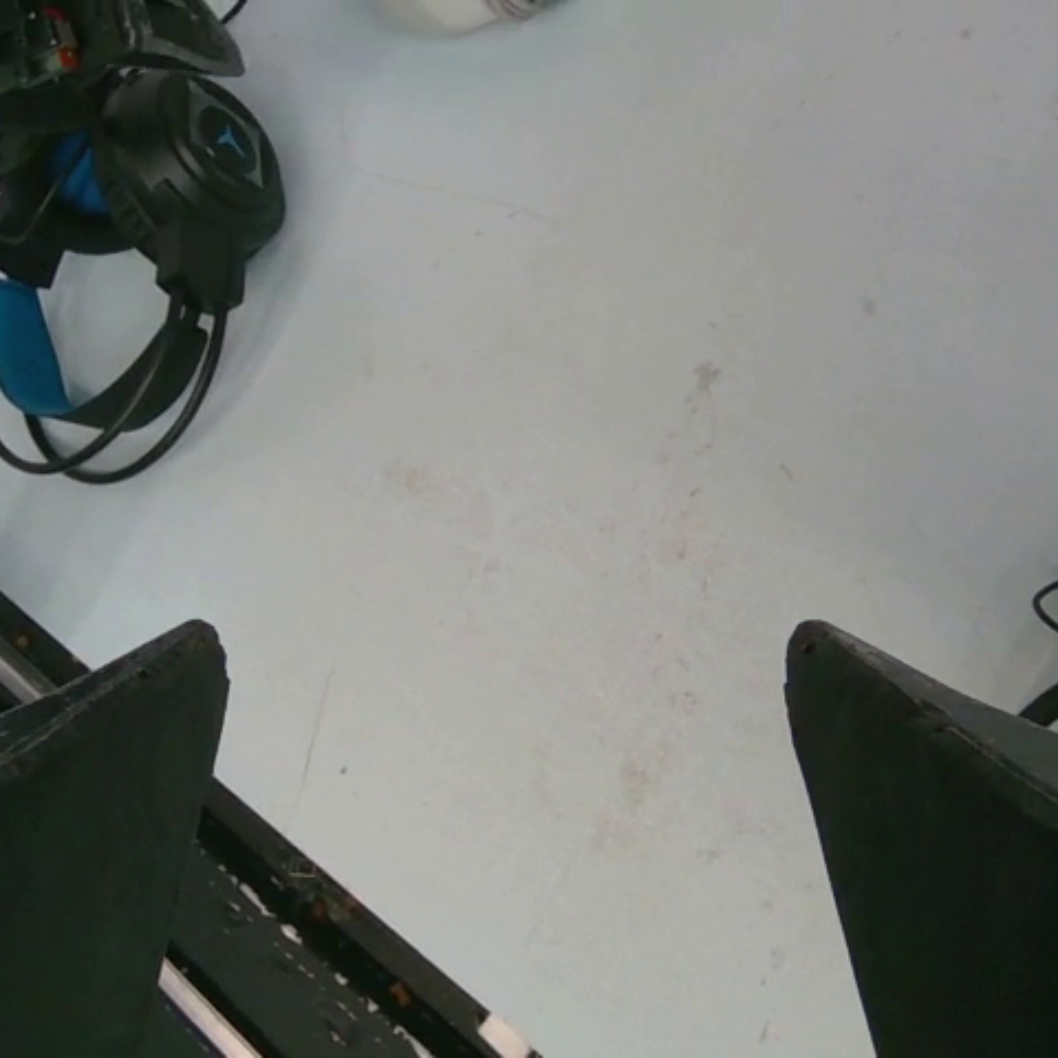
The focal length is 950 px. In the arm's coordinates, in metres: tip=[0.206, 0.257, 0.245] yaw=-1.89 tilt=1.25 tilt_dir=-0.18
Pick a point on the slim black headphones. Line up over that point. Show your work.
Slim black headphones: at (157, 186)
Spot straight below the gripper: (753, 770)
Offset right in the picture: about -0.242 m
Offset up in the picture: about 0.275 m
Picture right, in the arm's axes = (cos(yaw), sin(yaw)) = (cos(-1.89), sin(-1.89)) = (-0.314, -0.949)
Picture up, in the arm's axes = (-sin(yaw), cos(yaw)) = (0.949, -0.314)
Move = offset right * picture right + offset up * picture up = -0.242 * (-0.314, -0.949) + 0.275 * (0.949, -0.314) = (0.337, 0.143) m
New position = tip + move = (0.206, 0.257) + (0.337, 0.143) = (0.543, 0.400) m
Length of the move = sqrt(0.337^2 + 0.143^2) = 0.366 m
Lined up to begin with (within 0.02 m)? 0.366 >= 0.02, so no
